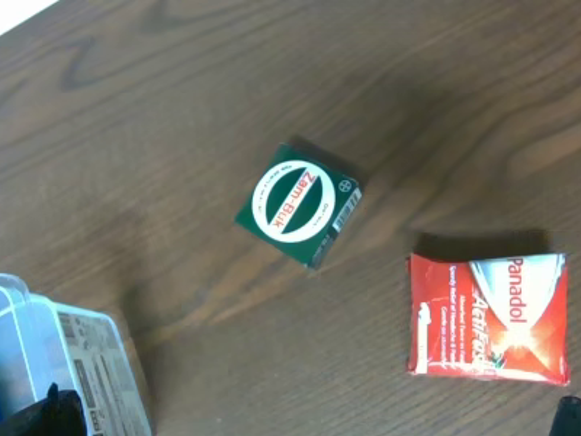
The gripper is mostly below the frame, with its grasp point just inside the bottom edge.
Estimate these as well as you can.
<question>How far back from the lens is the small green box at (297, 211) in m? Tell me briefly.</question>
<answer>It's about 0.305 meters away.</answer>
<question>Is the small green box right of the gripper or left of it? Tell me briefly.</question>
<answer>Looks like left.</answer>
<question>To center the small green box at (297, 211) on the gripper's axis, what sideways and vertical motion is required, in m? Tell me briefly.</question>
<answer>Shift 0.014 meters left and 0.027 meters down.</answer>
